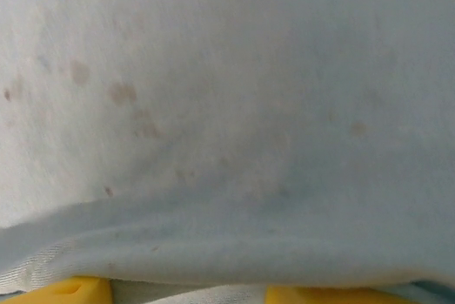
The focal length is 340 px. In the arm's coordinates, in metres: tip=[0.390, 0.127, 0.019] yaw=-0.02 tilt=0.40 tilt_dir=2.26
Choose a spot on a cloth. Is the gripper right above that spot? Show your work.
Cloth: pixel (199, 117)
Where the gripper would land: (192, 285)
Offset right in the picture: about 0.002 m
Offset up in the picture: about 0.046 m
Picture right, in the arm's axes = (cos(yaw), sin(yaw)) = (cos(-0.02), sin(-0.02)) = (1.000, -0.020)
Picture up, in the arm's axes = (-sin(yaw), cos(yaw)) = (0.020, 1.000)
Move = offset right * picture right + offset up * picture up = 0.002 * (1.000, -0.020) + 0.046 * (0.020, 1.000) = (0.003, 0.046) m
Target = tip + move = (0.390, 0.127) + (0.003, 0.046) = (0.393, 0.173) m
Distance to move = sqrt(0.003^2 + 0.046^2) = 0.046 m
Lined up (within 0.02 m)? 0.046 >= 0.02, so no
